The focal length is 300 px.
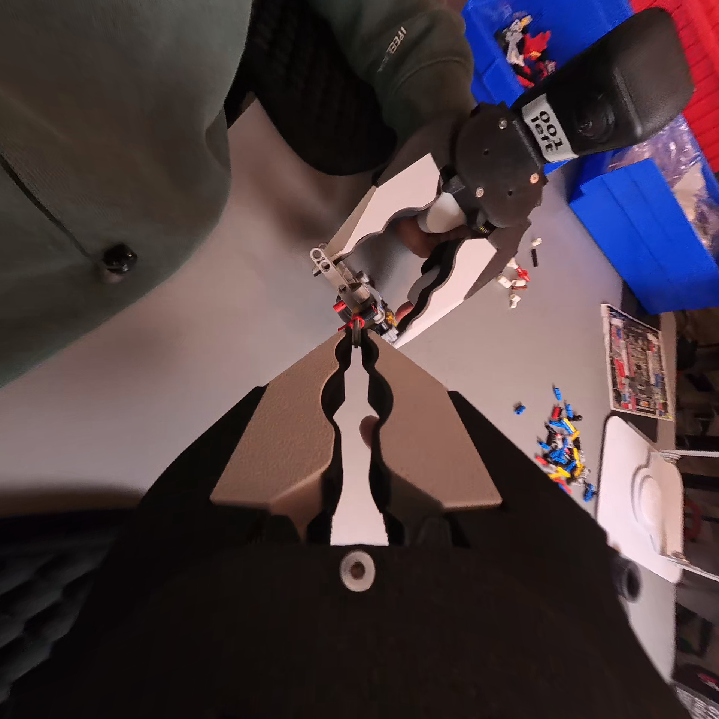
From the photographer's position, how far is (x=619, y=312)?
486 mm

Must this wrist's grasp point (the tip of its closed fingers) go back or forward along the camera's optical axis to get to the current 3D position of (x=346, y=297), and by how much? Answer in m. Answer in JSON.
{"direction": "forward", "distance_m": 0.025}

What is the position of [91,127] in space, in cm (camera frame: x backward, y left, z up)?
(-12.4, 11.0, 9.5)

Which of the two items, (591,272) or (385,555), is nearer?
(385,555)

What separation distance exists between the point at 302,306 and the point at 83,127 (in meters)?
0.144

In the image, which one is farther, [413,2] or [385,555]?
[413,2]

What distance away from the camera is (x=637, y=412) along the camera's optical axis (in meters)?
0.463

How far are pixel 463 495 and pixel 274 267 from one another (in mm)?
214

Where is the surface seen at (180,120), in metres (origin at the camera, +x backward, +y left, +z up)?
(-0.160, 0.095, 0.126)

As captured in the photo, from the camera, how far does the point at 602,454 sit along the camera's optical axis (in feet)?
1.316

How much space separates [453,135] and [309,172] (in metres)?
0.127

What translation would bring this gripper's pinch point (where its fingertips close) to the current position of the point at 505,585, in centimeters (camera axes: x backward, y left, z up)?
(10.5, -2.3, -5.0)

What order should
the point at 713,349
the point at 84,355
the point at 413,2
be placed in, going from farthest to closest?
the point at 713,349 → the point at 413,2 → the point at 84,355

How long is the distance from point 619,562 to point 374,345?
448mm

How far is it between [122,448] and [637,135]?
29.9cm

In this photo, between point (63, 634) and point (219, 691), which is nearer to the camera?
point (219, 691)

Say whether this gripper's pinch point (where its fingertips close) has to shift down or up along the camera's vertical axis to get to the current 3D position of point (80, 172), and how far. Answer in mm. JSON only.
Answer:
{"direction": "up", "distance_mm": 62}

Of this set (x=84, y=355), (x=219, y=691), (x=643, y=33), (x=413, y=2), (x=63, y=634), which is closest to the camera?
(x=219, y=691)

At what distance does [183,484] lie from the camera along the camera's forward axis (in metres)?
0.067

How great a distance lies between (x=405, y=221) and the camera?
255 mm

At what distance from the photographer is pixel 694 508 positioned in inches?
58.46

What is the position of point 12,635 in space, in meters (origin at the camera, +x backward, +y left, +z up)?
(-0.130, 0.149, -0.119)

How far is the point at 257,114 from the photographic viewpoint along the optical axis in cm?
24.6

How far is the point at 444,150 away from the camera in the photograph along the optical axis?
18.9cm

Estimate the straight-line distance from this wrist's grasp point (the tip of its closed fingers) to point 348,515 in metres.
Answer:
0.153

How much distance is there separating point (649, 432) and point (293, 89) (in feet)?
2.128

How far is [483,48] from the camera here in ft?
1.119
